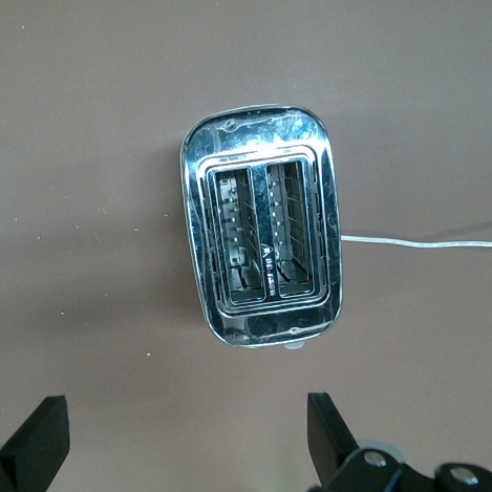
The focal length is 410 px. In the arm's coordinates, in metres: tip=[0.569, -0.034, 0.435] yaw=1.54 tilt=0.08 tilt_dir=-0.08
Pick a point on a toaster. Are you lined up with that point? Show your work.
Toaster: at (262, 239)
Going straight down, the gripper lands at: (203, 262)
Offset right in the picture: about 0.062 m
Offset up in the picture: about 0.023 m
Picture right, in the arm's axes = (cos(yaw), sin(yaw)) = (cos(1.54), sin(1.54)) = (0.031, 1.000)
Picture up, in the arm's axes = (-sin(yaw), cos(yaw)) = (-1.000, 0.031)
Move = offset right * picture right + offset up * picture up = 0.062 * (0.031, 1.000) + 0.023 * (-1.000, 0.031) = (-0.021, 0.063) m
Goal = tip + move = (0.569, -0.034) + (-0.021, 0.063) = (0.548, 0.029) m
Distance to move = sqrt((-0.021)^2 + 0.063^2) = 0.066 m
Lined up (within 0.02 m)? 0.066 >= 0.02, so no
